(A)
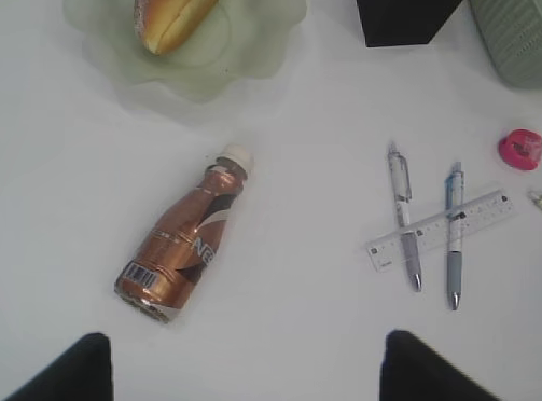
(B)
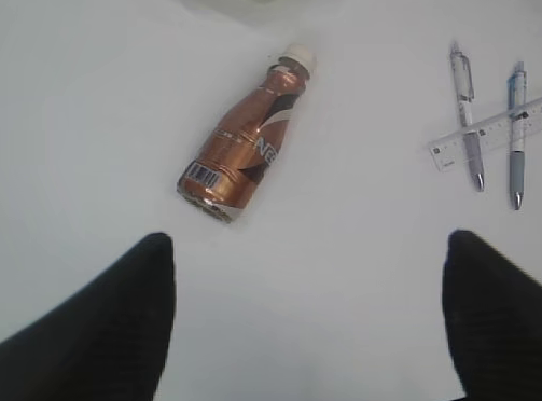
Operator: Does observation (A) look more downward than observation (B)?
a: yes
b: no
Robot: b
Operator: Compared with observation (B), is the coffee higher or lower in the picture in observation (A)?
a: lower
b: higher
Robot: a
